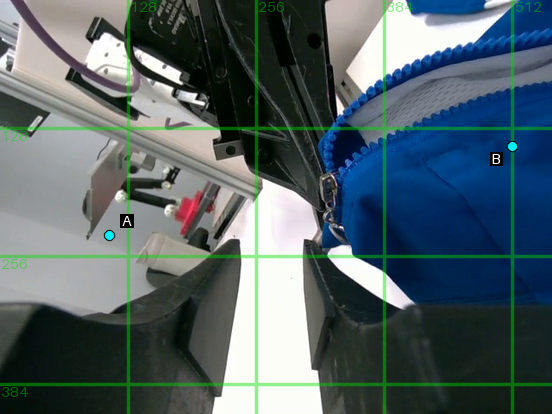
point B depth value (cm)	10.3
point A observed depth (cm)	235.0
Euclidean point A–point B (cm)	259.8
